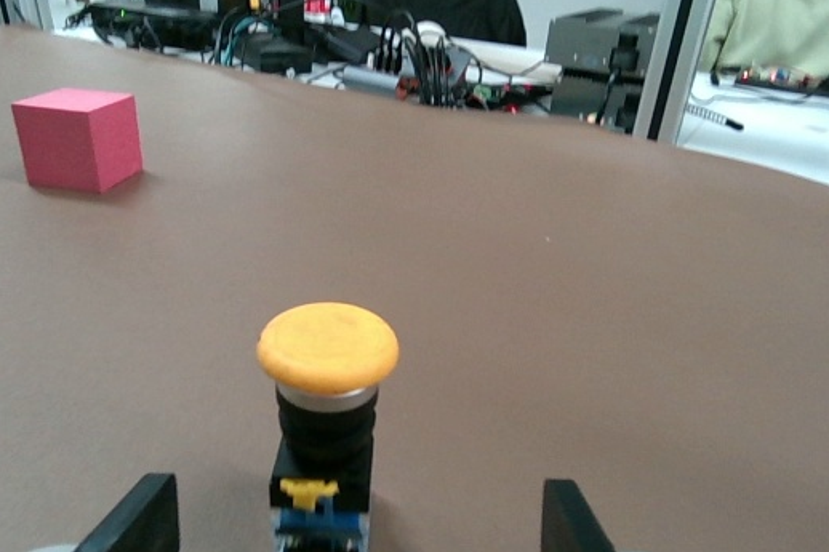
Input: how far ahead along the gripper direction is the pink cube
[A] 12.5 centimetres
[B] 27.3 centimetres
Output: [B]
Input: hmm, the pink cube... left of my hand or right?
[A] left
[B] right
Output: [A]
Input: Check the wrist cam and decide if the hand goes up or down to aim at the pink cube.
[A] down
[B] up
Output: [B]
